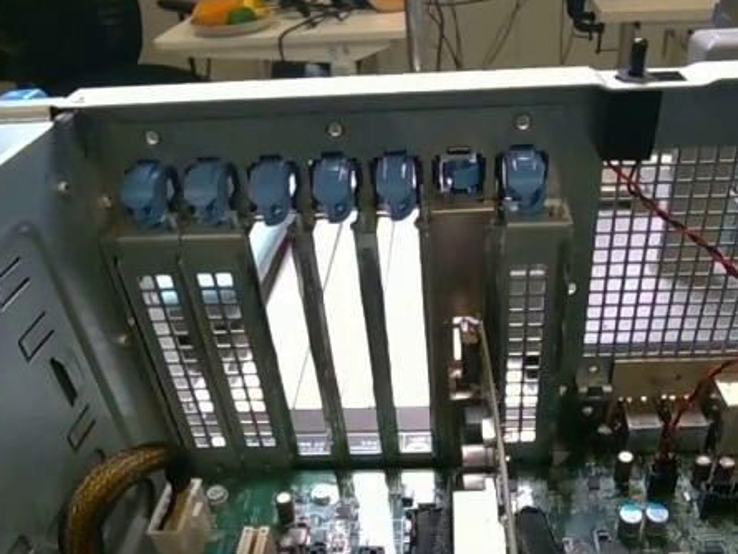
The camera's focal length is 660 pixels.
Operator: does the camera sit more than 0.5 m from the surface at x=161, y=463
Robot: nope
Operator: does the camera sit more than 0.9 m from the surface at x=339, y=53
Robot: yep
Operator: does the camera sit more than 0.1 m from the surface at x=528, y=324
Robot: yep
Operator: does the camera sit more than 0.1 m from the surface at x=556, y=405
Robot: yep
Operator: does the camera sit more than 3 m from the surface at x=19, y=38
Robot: nope
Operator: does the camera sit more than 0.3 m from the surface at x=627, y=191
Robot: nope
